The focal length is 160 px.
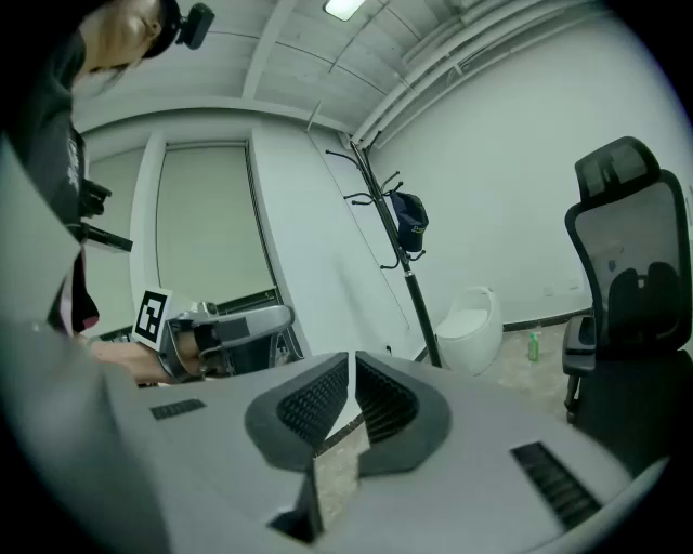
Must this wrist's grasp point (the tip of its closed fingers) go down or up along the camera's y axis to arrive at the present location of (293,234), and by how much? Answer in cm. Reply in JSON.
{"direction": "up", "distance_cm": 33.3}

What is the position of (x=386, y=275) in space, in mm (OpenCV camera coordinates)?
(367, 17, 1527)

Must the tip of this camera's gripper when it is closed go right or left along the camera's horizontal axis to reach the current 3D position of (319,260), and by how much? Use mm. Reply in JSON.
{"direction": "left", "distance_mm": 195}

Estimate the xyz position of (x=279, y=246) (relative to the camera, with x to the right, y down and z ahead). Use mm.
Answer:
(-449, -183, 1033)

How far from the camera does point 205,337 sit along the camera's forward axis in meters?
0.138

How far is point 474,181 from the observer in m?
1.242

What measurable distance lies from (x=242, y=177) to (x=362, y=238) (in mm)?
1208

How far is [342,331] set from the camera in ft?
3.743

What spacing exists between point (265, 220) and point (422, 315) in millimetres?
1154

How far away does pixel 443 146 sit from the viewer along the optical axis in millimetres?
1327

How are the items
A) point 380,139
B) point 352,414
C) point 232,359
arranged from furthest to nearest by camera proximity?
1. point 380,139
2. point 352,414
3. point 232,359

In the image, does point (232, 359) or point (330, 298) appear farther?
point (330, 298)

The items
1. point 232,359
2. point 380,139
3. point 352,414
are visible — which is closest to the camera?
point 232,359

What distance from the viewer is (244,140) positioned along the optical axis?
1.157m

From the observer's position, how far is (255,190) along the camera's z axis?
1.147 m

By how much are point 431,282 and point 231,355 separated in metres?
2.072

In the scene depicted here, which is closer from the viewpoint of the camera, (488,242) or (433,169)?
(488,242)

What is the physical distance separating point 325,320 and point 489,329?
1256 millimetres

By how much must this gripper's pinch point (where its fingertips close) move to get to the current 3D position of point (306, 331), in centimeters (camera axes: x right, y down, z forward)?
(-25.2, 31.9, 88.9)

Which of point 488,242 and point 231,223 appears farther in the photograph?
point 488,242

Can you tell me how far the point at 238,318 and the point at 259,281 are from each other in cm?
109.0

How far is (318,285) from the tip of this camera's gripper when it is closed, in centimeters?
104.5

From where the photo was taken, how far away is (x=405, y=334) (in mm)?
1489

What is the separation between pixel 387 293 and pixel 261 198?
131.5cm

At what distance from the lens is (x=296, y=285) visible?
40.85 inches

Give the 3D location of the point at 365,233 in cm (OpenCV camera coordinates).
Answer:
(17.0, -38.1, 150.4)

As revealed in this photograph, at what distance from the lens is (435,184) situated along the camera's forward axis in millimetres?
1539
